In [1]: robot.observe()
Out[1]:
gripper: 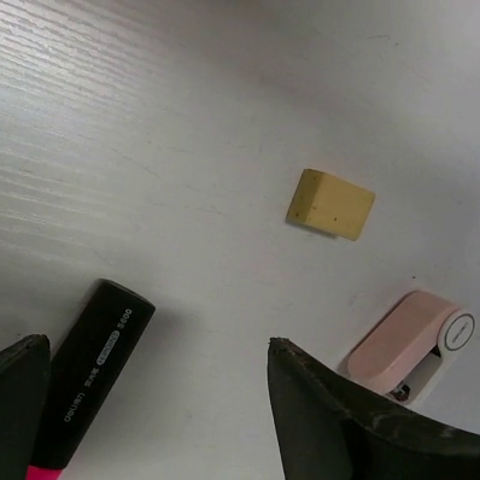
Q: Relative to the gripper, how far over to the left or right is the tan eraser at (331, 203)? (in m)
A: right 0.069
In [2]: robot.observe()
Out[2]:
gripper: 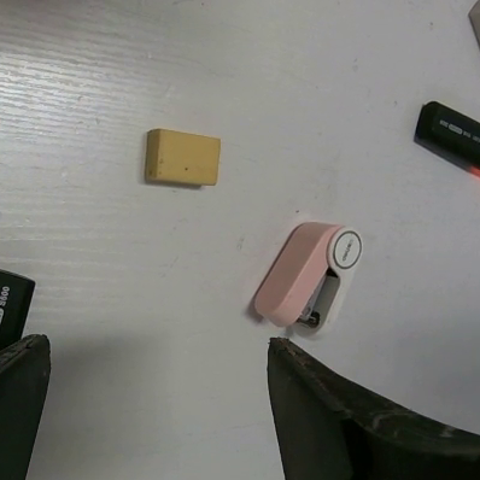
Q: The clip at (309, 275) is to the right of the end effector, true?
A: yes
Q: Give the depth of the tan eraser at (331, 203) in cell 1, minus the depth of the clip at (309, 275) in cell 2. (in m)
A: -0.058
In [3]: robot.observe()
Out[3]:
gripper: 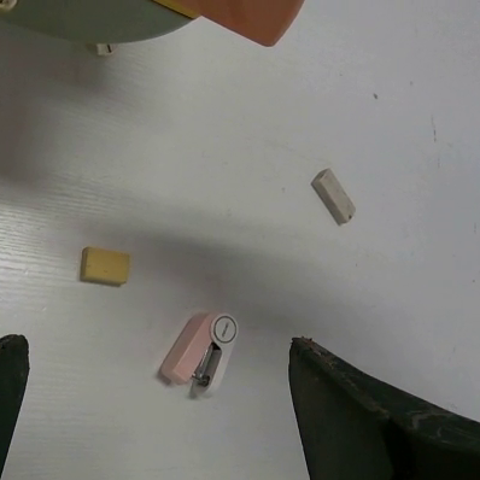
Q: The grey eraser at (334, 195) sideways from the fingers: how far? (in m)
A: right 0.162
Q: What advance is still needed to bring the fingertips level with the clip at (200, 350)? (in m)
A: 0.114
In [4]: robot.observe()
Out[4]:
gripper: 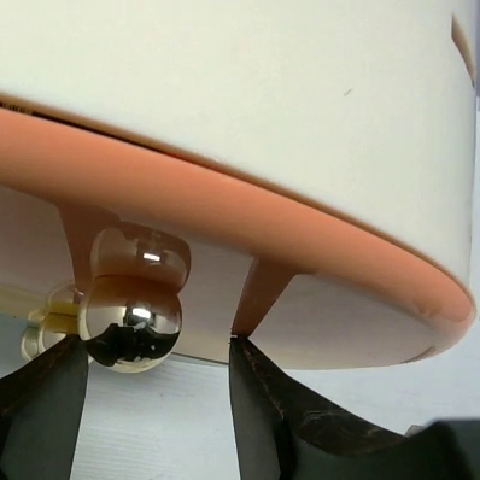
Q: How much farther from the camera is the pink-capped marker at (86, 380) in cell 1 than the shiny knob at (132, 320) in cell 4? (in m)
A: 0.070
